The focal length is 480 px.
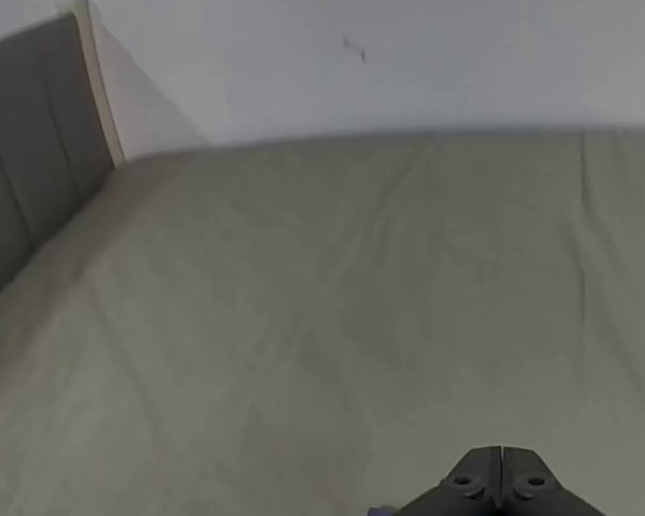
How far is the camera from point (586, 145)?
730mm

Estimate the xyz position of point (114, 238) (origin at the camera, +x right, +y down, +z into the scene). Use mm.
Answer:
(-345, -29, 753)

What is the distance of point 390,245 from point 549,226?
202 millimetres

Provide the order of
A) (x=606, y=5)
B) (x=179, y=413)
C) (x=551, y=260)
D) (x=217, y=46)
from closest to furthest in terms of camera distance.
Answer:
(x=179, y=413) < (x=551, y=260) < (x=606, y=5) < (x=217, y=46)

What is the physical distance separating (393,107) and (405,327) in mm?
575

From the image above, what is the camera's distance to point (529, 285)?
460 mm

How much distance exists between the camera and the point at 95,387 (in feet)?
1.560

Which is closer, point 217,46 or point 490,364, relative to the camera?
point 490,364

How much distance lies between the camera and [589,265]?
1.521ft

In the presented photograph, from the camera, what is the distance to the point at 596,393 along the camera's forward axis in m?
0.331

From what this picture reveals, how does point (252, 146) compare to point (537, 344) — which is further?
point (252, 146)

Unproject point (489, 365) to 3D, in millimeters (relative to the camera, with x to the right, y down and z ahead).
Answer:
(141, 96, 388)

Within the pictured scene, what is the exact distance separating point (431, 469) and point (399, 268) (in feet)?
0.836

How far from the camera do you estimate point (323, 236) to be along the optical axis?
24.45 inches

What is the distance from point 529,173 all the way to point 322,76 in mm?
452

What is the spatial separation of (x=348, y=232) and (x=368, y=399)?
0.890ft

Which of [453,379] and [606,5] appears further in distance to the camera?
[606,5]

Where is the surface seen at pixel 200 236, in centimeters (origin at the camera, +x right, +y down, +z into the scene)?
(-17.9, -2.9, 69.2)

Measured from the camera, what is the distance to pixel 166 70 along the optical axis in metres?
0.957

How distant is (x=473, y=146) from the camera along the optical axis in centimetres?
79.1

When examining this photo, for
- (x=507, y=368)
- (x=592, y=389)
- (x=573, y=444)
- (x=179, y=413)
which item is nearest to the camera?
(x=573, y=444)

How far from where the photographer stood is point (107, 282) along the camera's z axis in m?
0.643

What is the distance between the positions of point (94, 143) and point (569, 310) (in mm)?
993
